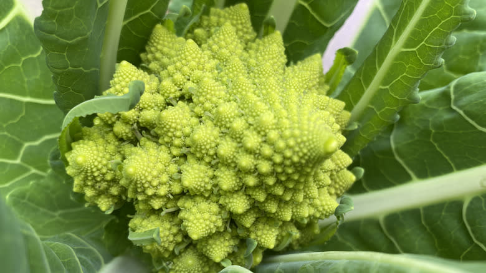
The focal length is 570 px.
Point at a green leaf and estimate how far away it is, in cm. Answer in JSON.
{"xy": [54, 208], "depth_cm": 29.3}
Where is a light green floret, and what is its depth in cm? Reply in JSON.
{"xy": [96, 167], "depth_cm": 23.4}
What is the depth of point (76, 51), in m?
0.235
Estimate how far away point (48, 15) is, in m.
0.220
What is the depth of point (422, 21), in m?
0.244
